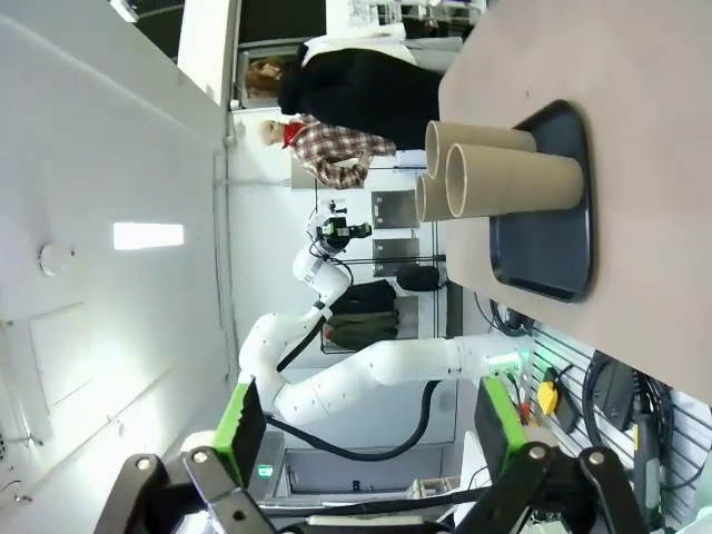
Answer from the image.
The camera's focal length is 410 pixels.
Query: Find the distance between pixel (x=374, y=474) and the camera.
Result: About 428cm
Query: Is the gap between the camera and pixel (x=543, y=189) smaller than 20cm? Answer yes or no.
Result: No
Query: Does the camera see pixel (x=547, y=99) at a greater distance than pixel (x=424, y=471)? Answer yes or no.
Result: No
Query: How far from the camera would you say pixel (x=150, y=80) is?
Result: About 272cm
Query: Tell me how far into the scene pixel (x=383, y=467) sits, measured from the camera.
Result: About 426cm
Query: Estimate depth: pixel (x=91, y=33).
Result: About 188cm
